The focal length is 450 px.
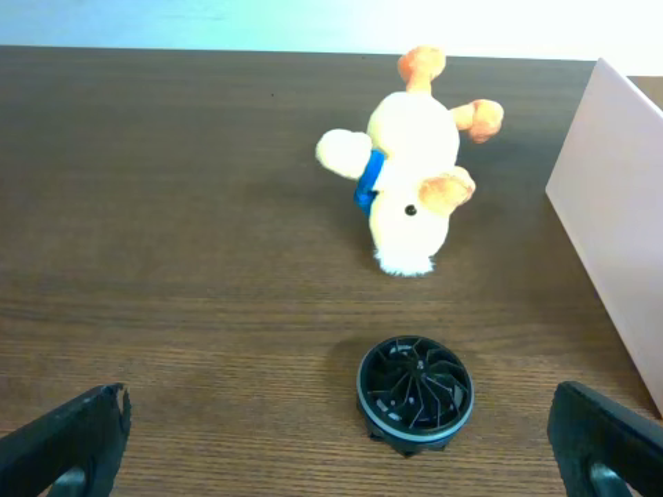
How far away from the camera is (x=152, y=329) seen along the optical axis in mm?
249

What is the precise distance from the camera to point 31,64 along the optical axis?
1.710ft

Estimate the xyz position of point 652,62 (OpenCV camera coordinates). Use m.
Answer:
(0.392, -0.227, 0.532)

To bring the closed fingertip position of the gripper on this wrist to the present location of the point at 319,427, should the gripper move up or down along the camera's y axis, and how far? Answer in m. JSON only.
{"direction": "down", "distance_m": 0.049}

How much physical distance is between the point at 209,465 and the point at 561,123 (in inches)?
16.24

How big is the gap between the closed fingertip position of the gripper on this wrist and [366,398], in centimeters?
10.4

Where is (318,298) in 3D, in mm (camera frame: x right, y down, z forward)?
(-8, 30, 264)

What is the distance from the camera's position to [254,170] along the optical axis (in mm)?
361

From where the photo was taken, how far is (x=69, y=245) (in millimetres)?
298

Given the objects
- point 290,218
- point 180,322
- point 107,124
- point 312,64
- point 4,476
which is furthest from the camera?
point 312,64

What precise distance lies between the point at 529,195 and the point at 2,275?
0.36 m

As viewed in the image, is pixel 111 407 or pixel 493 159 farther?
pixel 493 159

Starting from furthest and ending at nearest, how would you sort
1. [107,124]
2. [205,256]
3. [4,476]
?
[107,124] → [205,256] → [4,476]

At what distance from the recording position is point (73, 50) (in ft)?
1.81

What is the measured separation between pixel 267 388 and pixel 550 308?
0.17 metres

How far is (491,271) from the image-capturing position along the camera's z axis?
0.917ft

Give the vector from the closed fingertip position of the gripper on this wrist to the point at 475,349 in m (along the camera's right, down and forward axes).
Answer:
(0.076, 0.020, 0.142)

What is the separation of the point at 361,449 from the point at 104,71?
499 millimetres

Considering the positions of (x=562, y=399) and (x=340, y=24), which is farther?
(x=340, y=24)

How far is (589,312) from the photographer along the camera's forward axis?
0.837 ft

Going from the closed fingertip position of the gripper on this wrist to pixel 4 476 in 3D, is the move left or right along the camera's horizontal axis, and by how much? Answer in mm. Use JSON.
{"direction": "left", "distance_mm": 47}

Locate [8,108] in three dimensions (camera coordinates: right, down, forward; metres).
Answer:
(-0.314, -0.137, 0.441)

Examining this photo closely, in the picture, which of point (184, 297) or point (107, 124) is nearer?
point (184, 297)

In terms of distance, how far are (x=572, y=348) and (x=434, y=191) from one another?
114 mm

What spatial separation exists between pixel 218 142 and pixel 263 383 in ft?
0.78

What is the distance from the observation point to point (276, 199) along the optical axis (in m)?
0.33

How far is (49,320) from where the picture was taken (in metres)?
0.25
